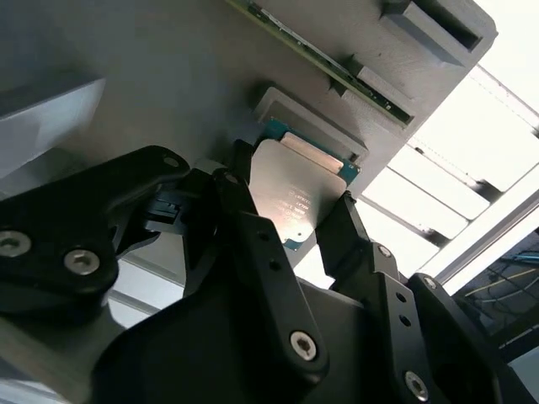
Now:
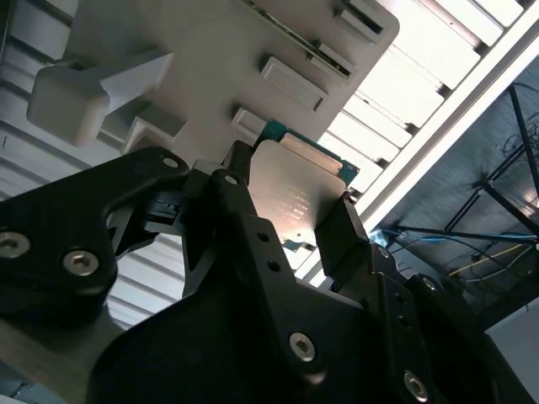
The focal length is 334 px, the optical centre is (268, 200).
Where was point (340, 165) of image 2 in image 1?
moved
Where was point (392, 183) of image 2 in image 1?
[451, 265]
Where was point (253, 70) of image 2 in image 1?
[240, 105]
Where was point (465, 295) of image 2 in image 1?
[482, 318]
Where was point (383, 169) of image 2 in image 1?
[439, 248]
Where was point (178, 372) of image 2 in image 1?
on the gripper
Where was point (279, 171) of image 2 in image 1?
moved
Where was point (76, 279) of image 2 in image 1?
on the gripper
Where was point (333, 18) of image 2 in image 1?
[380, 19]
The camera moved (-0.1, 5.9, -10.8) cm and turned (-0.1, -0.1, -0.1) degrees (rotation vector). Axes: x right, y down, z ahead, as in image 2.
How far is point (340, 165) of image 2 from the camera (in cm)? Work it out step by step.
In image 1: it moved, so can't triangulate
Depth by eye ≈ 13.9 cm
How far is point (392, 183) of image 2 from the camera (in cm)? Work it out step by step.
In image 1: (451, 265)
Lens distortion: small
Corrected for the turn = (451, 265) rotated by (0.1, 0.1, 0.1) degrees = (452, 265)
Disparity in y = 265 - 183 = 82 px
Pixels from centre = 265 - 200 = 65 px
Depth = (focal length * move down - pixels from centre * move ahead) / disparity = (334 * 5.9 - 65 * (-10.8)) / 82 = (1970.6 - (-702)) / 82 = 2672.6 / 82 = 32.6 cm
